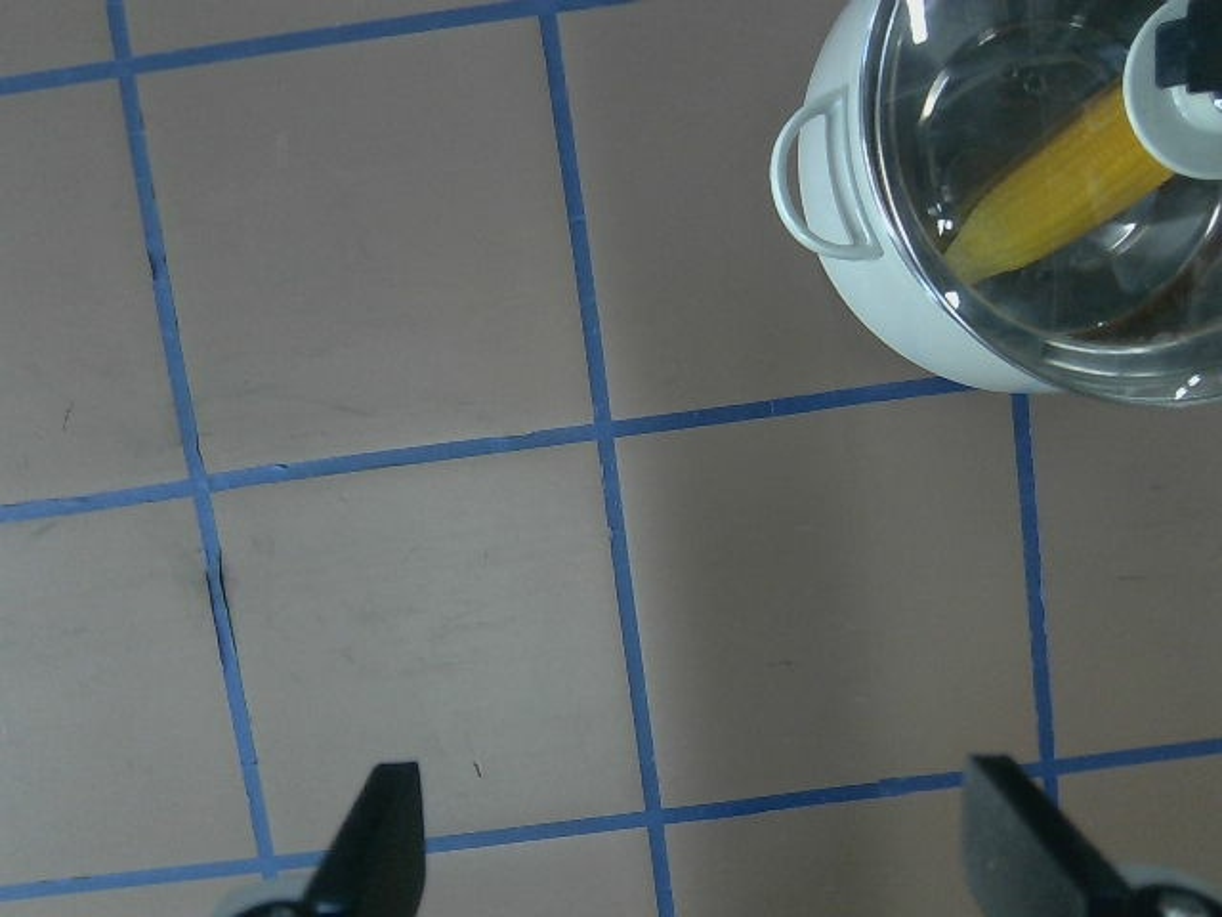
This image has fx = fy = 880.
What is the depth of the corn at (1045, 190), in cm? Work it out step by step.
Real span ≈ 4.6 cm
Edge pixels: (1024, 160), (1079, 238)
Span in the image = √((1079 - 1024)² + (238 - 160)²) = 95 px
Depth = focal length × real span / span in the image = 880 × 4.6 / 95 = 42.6 cm
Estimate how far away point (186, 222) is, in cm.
50.3
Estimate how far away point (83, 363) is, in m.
0.512
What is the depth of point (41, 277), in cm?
50.7
